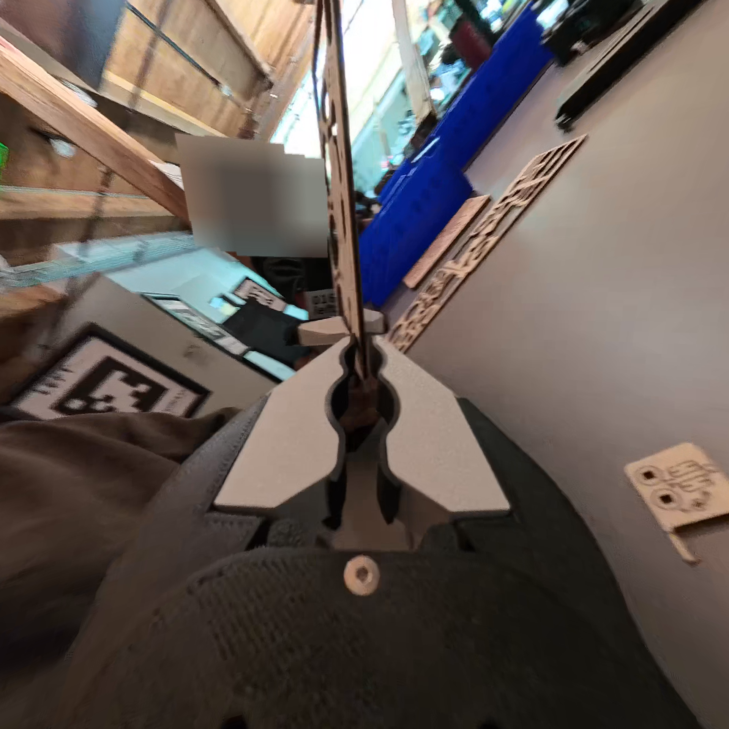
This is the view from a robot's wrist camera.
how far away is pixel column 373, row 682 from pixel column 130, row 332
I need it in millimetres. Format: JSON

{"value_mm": 4613}

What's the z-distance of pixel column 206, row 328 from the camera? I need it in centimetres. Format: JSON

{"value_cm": 95.9}

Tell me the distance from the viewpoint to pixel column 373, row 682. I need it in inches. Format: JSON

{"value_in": 1.6}

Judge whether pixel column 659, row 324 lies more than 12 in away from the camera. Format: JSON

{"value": false}

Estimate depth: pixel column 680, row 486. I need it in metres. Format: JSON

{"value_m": 0.101}

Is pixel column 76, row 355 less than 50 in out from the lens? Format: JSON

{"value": true}

